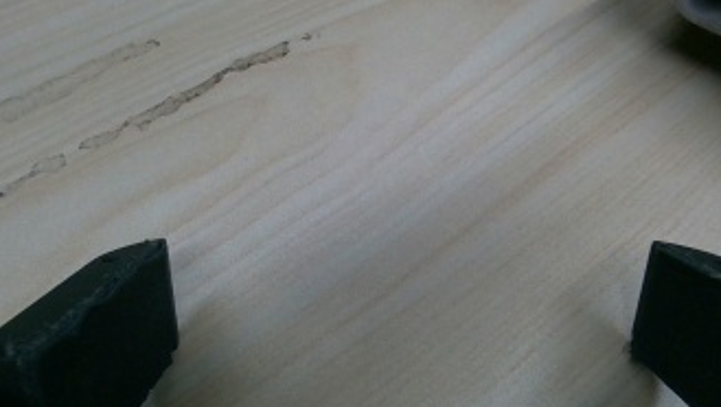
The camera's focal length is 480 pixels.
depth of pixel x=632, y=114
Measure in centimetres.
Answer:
The camera is 13 cm from pixel x=632, y=114.
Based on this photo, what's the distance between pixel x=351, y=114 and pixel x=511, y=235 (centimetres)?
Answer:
I'd say 5 cm.
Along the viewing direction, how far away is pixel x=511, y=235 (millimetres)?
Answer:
Somewhere near 111 mm.
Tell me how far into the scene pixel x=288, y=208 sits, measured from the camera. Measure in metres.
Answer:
It's roughly 0.11 m from the lens.
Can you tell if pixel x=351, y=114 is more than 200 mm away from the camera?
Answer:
Nope
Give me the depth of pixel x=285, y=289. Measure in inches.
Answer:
4 in.
